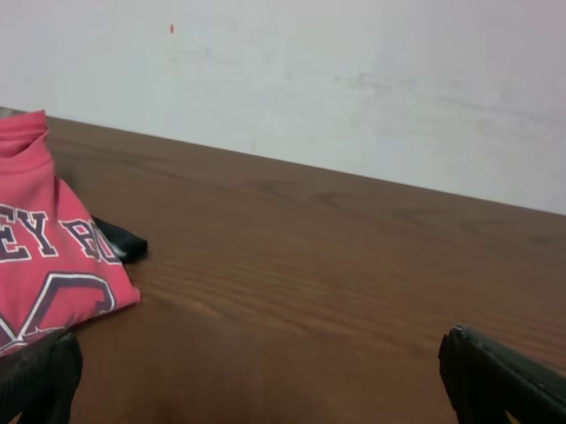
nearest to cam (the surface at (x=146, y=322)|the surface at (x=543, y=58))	the surface at (x=146, y=322)
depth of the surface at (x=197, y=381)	26.4 cm
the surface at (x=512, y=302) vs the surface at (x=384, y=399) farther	the surface at (x=512, y=302)
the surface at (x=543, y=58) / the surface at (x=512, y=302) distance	33.9 cm
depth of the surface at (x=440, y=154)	59.5 cm
